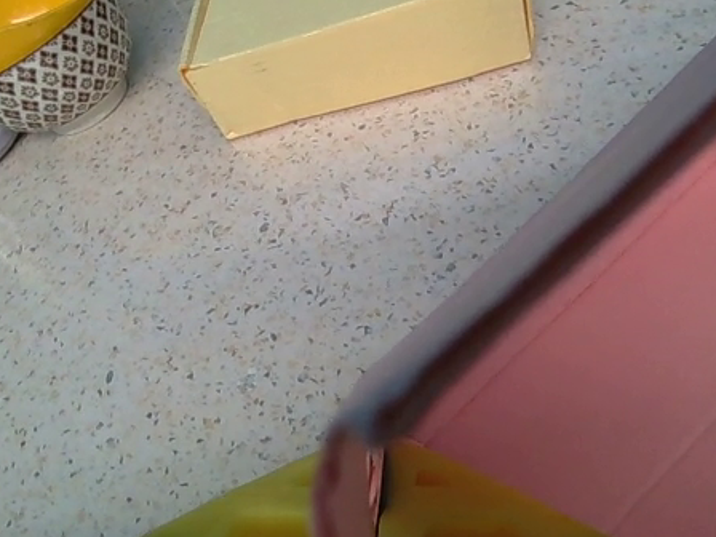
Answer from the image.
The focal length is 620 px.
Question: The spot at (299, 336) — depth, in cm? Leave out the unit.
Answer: 22.6

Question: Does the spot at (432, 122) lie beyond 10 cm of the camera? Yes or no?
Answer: yes

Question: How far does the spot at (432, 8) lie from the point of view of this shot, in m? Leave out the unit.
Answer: 0.244

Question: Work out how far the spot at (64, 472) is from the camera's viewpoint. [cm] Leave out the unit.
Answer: 22.9

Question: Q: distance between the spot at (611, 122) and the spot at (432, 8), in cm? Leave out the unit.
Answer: 8.3

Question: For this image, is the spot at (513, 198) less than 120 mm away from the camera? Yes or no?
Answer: no

